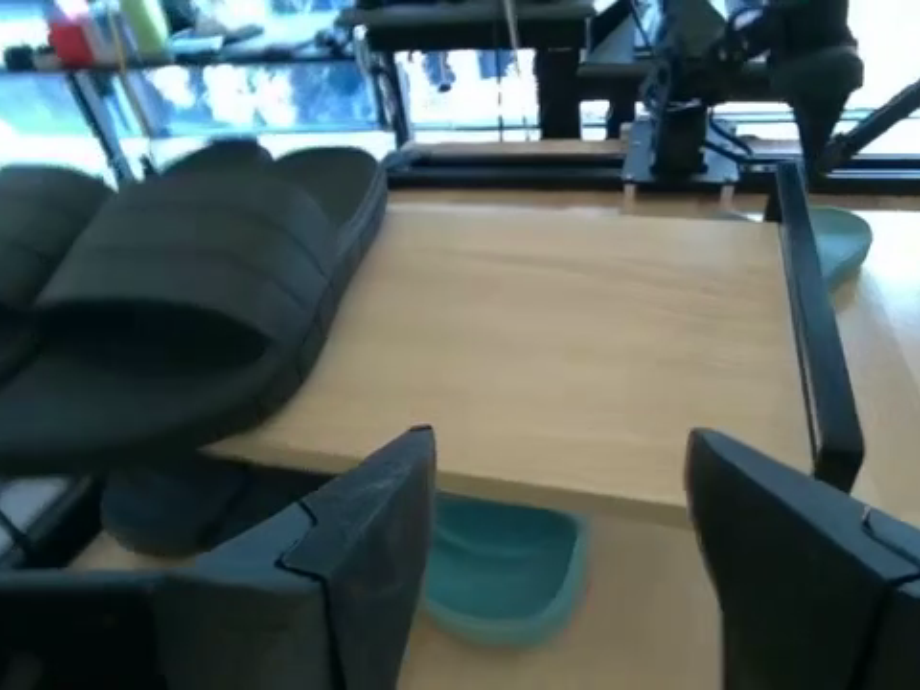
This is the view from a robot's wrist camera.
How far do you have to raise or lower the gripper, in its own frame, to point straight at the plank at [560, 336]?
down 1.1 in

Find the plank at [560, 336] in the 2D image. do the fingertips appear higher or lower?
lower

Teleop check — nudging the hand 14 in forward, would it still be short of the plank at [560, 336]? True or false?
false

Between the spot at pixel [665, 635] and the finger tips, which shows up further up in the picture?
the finger tips

